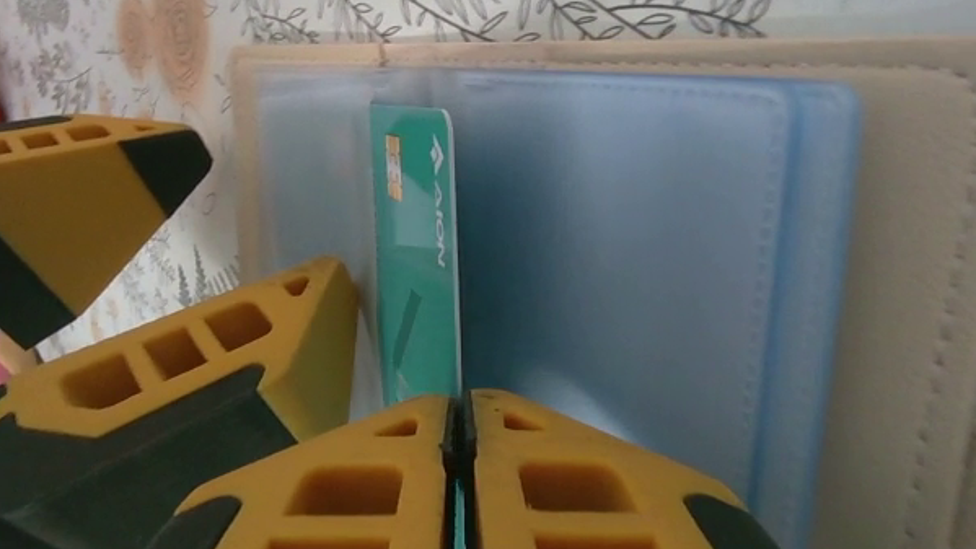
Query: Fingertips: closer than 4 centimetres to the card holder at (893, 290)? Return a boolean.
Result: false
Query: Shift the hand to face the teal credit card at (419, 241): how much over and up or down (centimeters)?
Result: 0.7 centimetres left, then 1.9 centimetres up
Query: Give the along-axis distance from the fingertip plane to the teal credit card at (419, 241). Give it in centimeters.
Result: approximately 2.1 centimetres
